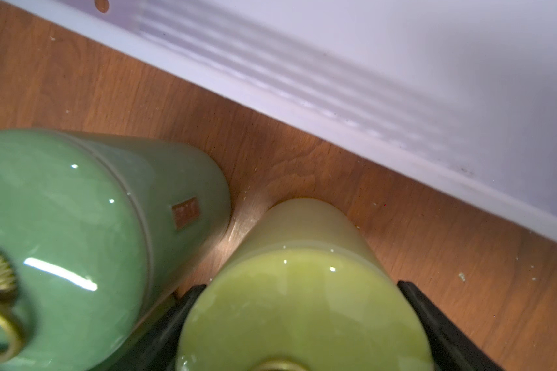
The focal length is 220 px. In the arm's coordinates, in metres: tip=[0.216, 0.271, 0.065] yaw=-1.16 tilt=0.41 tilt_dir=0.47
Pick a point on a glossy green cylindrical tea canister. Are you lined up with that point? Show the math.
Glossy green cylindrical tea canister: at (114, 206)
Spot straight below the gripper: (307, 248)
Gap right in the image ≈ -0.058 m
Gap up in the image ≈ 0.042 m
Image right, in the arm's axes = (cos(yaw), sin(yaw)) = (cos(-1.16), sin(-1.16)) = (0.399, -0.917)
Image up, in the arm's axes = (-sin(yaw), cos(yaw)) = (0.917, 0.399)
Move = gap right * image right + gap up * image up = -0.058 * (0.399, -0.917) + 0.042 * (0.917, 0.399) = (0.015, 0.070) m
New position = tip + move = (0.216, 0.271) + (0.015, 0.070) = (0.231, 0.341) m
Distance to move = sqrt(0.015^2 + 0.070^2) = 0.072 m
Lined up (within 0.02 m)? 0.072 >= 0.02, so no
